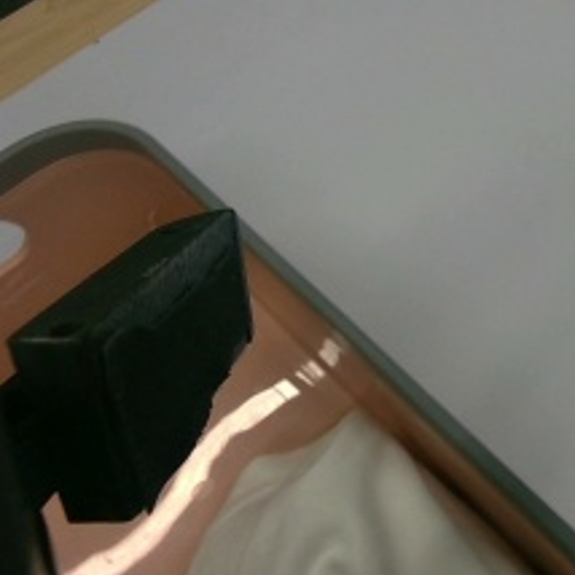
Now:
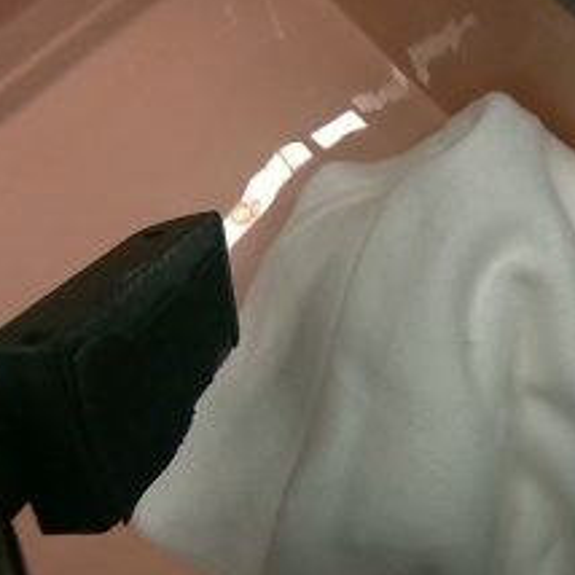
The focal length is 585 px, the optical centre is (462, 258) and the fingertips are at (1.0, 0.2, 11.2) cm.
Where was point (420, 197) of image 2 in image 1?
[278, 512]
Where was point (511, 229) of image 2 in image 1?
[330, 535]
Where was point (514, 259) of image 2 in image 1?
[331, 555]
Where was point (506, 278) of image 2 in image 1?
[327, 568]
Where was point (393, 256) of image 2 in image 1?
[255, 554]
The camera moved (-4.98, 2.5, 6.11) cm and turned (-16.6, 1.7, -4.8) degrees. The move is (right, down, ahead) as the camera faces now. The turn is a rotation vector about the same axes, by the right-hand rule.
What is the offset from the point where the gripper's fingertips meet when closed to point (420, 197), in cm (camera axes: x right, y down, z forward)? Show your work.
In image 1: (278, 512)
Lens distortion: small
With the camera's turn undone = (278, 512) rotated by (16.6, -1.7, 4.8) degrees = (260, 315)
Shift in x = 260 - 420 = -160 px
Pixels from centre = 260 - 462 = -202 px
Depth = (focal length × move right - pixels from centre × move ahead) / shift = (585 × (-4.98) - (-202) × 6.11) / (-160) = (-2913.3 - (-1234.22)) / (-160) = -1679.08 / (-160) = 10.5 cm
Right of the camera = (x - centre x) × depth / focal length = (420 - 462) × 10.5 / 585 = -0.8 cm
Down from the camera = (y - centre y) × depth / focal length = (197 - 258) × 10.5 / 585 = -1.1 cm
From the fingertips = (right, down, depth) - fingertips = (-0.8, -1.1, 10.5) - (1.0, 0.2, 11.2) = (-1.8, -1.3, -0.7) cm
Between the fingers? maybe
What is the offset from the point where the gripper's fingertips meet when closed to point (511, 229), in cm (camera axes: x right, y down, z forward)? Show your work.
In image 1: (330, 535)
Lens distortion: small
With the camera's turn undone = (330, 535) rotated by (16.6, -1.7, 4.8) degrees = (309, 338)
Shift in x = 309 - 511 = -202 px
Pixels from centre = 309 - 462 = -153 px
Depth = (focal length × move right - pixels from centre × move ahead) / shift = (585 × (-4.98) - (-153) × 6.11) / (-202) = (-2913.3 - (-934.83)) / (-202) = -1978.47 / (-202) = 9.8 cm
Right of the camera = (x - centre x) × depth / focal length = (511 - 462) × 9.8 / 585 = 0.8 cm
Down from the camera = (y - centre y) × depth / focal length = (229 - 258) × 9.8 / 585 = -0.5 cm
From the fingertips = (right, down, depth) - fingertips = (0.8, -0.5, 9.8) - (1.0, 0.2, 11.2) = (-0.2, -0.7, -1.4) cm
Between the fingers? maybe
